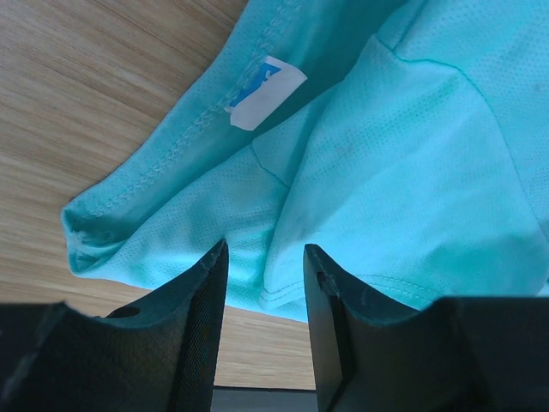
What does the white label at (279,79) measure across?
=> About 0.011 meters.
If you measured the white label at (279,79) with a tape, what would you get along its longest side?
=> About 0.025 meters.
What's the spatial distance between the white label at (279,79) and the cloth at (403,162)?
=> About 0.063 meters.
